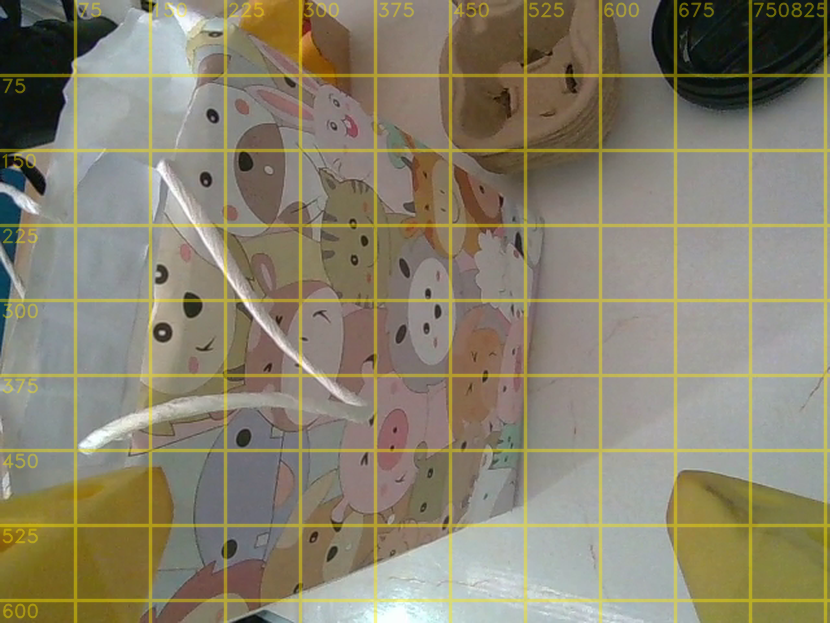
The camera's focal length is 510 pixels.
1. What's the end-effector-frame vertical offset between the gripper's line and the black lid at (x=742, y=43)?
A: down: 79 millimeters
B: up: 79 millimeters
B
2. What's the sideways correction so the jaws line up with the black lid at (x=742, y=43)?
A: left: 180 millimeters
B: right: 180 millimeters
B
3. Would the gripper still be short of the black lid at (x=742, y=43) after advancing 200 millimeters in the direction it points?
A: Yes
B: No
A
